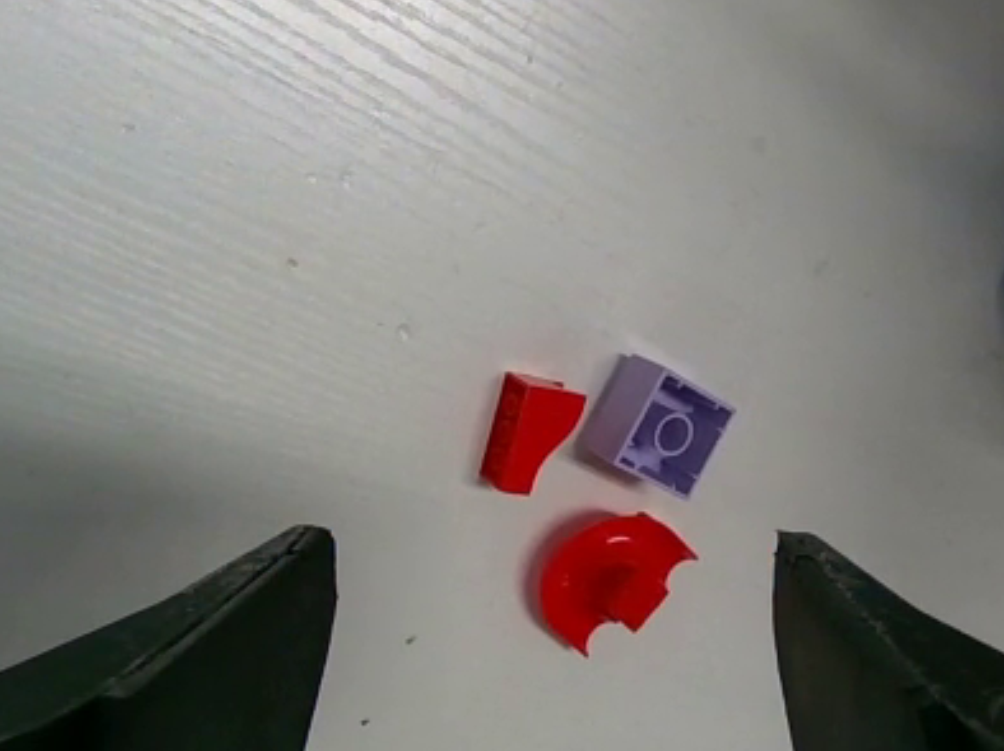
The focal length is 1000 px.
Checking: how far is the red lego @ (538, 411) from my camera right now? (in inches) 11.0 in
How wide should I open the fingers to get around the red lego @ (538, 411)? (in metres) 0.020 m
